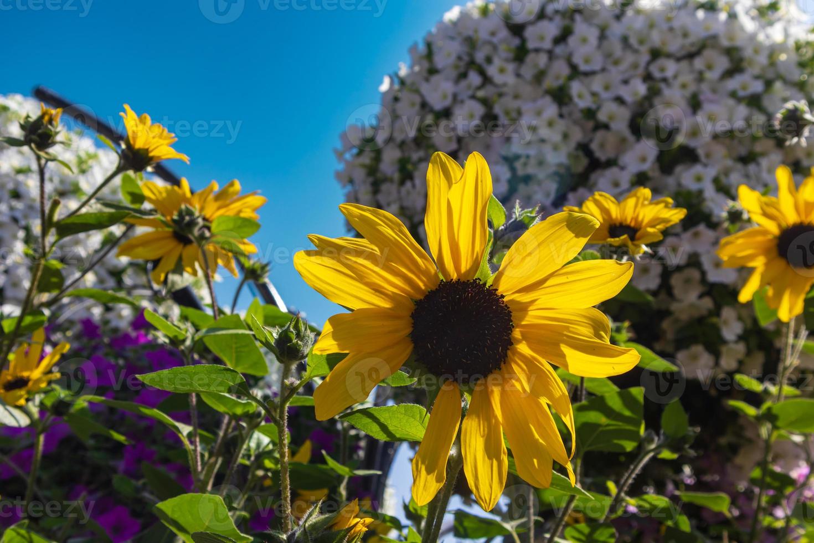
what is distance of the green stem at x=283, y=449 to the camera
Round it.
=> It's roughly 12 in from the lens.
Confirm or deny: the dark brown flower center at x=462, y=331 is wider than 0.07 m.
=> Nope
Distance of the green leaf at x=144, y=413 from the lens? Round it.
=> Around 16 in.
